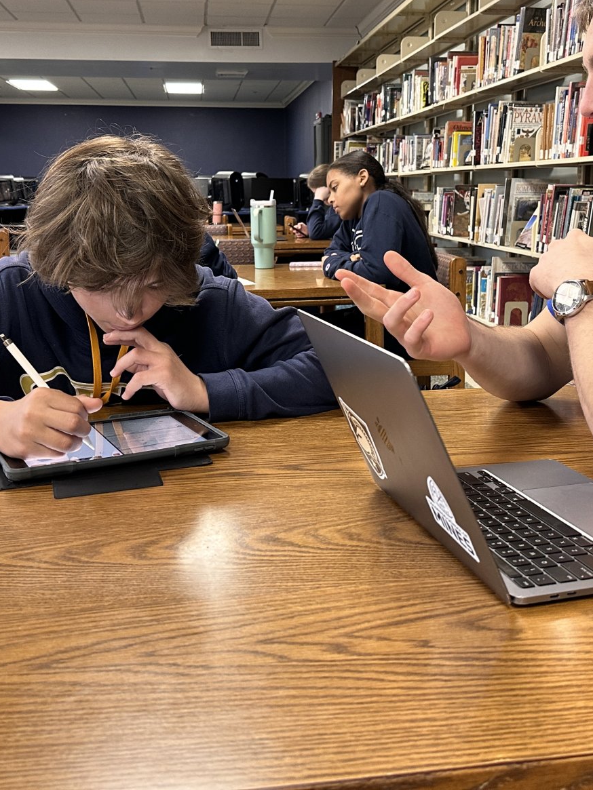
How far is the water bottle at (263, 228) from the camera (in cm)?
332.2
